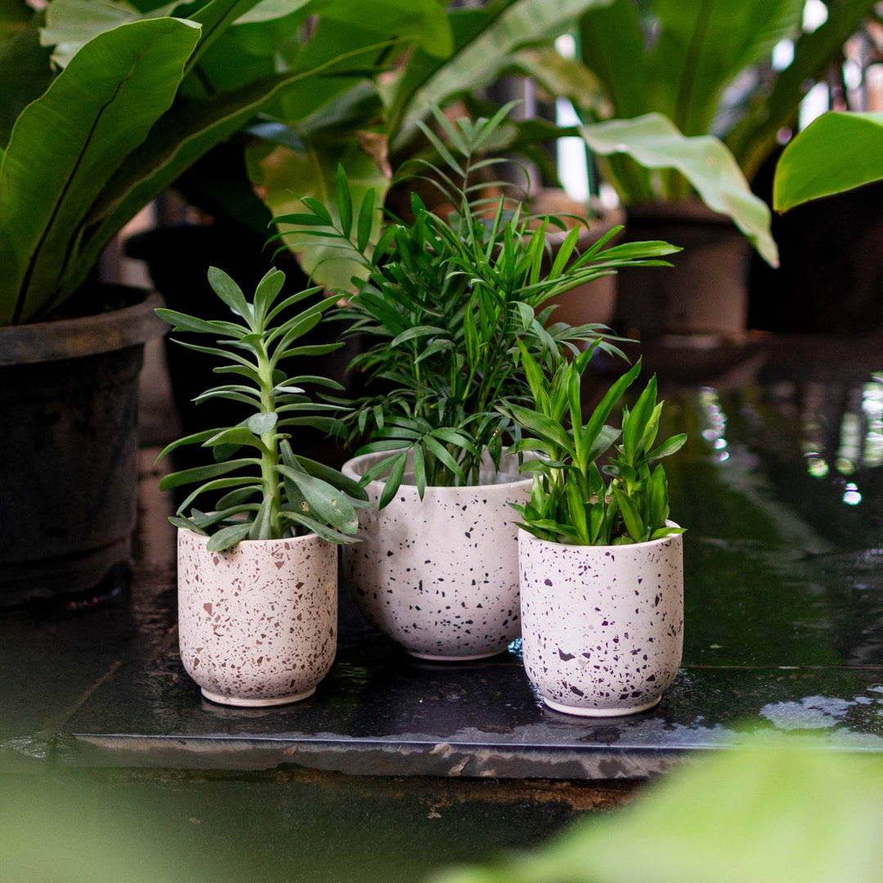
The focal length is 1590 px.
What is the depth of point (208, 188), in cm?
170.1
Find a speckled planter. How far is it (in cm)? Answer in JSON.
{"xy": [440, 565], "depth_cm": 119.4}
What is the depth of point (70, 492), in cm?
137.2
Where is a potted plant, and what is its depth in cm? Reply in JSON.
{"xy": [451, 393], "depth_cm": 121.0}
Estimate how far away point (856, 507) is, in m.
1.611
